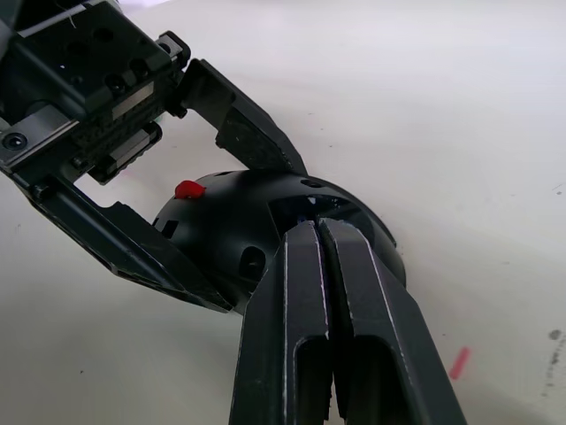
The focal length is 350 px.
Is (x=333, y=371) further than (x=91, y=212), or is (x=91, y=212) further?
(x=91, y=212)

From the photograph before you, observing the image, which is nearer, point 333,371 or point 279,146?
point 333,371

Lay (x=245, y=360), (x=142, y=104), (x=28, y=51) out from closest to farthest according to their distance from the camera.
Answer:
(x=245, y=360)
(x=28, y=51)
(x=142, y=104)

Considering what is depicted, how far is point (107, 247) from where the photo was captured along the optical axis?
107mm

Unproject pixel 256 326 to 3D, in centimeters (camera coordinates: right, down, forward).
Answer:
(-0.4, 2.1, 6.1)

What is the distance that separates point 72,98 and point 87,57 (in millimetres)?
15

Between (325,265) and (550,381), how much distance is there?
8.3cm

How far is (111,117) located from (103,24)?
3.1 cm

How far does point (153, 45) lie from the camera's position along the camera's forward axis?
120mm

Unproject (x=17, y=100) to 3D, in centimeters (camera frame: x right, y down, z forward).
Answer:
(-8.6, -3.5, 11.0)

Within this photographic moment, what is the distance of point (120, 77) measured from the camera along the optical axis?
0.364ft

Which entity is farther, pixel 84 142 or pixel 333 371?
pixel 84 142

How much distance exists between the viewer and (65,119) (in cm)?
10.7

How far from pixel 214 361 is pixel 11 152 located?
0.089 m

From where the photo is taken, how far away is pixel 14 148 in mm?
99

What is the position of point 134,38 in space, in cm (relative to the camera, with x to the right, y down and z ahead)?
(-5.1, -5.9, 11.7)

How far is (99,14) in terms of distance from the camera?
4.47 inches

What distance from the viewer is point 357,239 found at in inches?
3.11

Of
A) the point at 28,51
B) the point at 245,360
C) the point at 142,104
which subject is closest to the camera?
the point at 245,360

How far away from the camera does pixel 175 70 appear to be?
0.136 m

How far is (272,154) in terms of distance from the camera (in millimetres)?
151

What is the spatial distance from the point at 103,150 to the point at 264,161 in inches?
2.60

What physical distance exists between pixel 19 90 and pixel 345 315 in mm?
120
